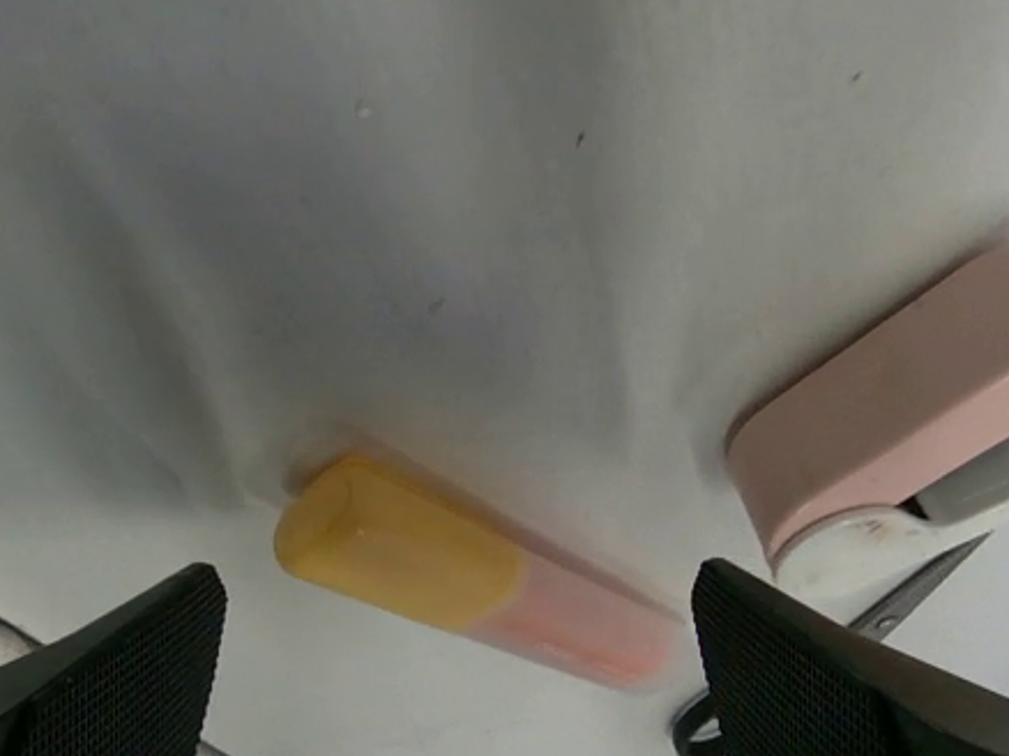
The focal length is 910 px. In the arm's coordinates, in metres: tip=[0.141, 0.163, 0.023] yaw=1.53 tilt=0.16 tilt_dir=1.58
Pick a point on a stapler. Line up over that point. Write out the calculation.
Stapler: pixel (977, 406)
Where the gripper would land: (445, 488)
Offset right in the image ~ 0.079 m
Offset up in the image ~ 0.027 m
Image right, in the arm's axes = (cos(yaw), sin(yaw)) = (cos(1.53), sin(1.53)) = (0.041, 0.999)
Image up, in the arm's axes = (-sin(yaw), cos(yaw)) = (-0.999, 0.041)
Move = offset right * image right + offset up * image up = 0.079 * (0.041, 0.999) + 0.027 * (-0.999, 0.041) = (-0.024, 0.080) m
New position = tip + move = (0.141, 0.163) + (-0.024, 0.080) = (0.117, 0.243) m
Length of the move = sqrt((-0.024)**2 + 0.080**2) = 0.084 m
Lined up before moving (within 0.02 m)? 0.084 >= 0.02, so no
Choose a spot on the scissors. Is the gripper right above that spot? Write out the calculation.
Scissors: pixel (694, 724)
Where the gripper would land: (445, 488)
Offset right in the image ~ 0.072 m
Offset up in the image ~ -0.128 m
Image right, in the arm's axes = (cos(yaw), sin(yaw)) = (cos(1.53), sin(1.53)) = (0.041, 0.999)
Image up, in the arm's axes = (-sin(yaw), cos(yaw)) = (-0.999, 0.041)
Move = offset right * image right + offset up * image up = 0.072 * (0.041, 0.999) + (-0.128) * (-0.999, 0.041) = (0.131, 0.067) m
New position = tip + move = (0.141, 0.163) + (0.131, 0.067) = (0.272, 0.230) m
Length of the move = sqrt(0.131**2 + 0.067**2) = 0.147 m
Lined up (within 0.02 m)? 0.147 >= 0.02, so no
